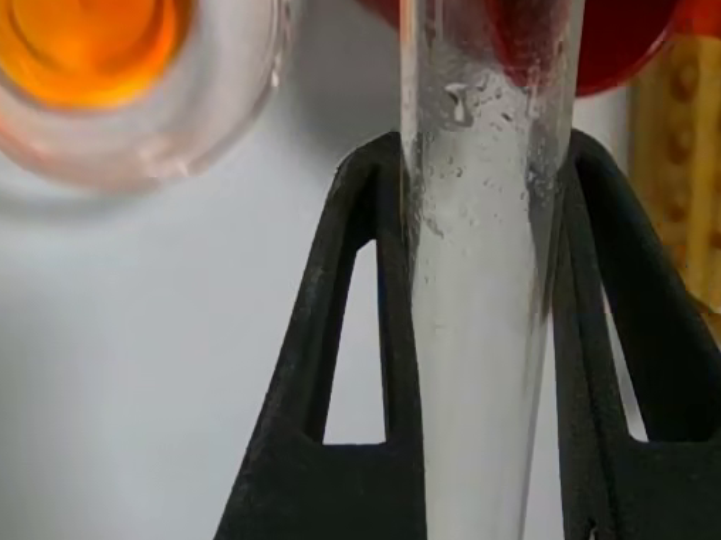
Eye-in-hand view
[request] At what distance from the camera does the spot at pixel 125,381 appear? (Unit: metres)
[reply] In this image, the depth of the spot at pixel 125,381 is roughly 0.314 metres.
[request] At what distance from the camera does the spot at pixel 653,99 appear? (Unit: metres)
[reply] In this image, the depth of the spot at pixel 653,99 is roughly 0.383 metres.
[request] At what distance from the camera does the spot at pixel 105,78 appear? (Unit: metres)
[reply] In this image, the depth of the spot at pixel 105,78 is roughly 0.270 metres.
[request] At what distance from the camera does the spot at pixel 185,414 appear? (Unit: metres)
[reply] In this image, the depth of the spot at pixel 185,414 is roughly 0.332 metres.
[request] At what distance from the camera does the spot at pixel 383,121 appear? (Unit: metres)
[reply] In this image, the depth of the spot at pixel 383,121 is roughly 0.330 metres.
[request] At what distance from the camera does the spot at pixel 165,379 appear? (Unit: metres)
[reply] In this image, the depth of the spot at pixel 165,379 is roughly 0.322 metres.
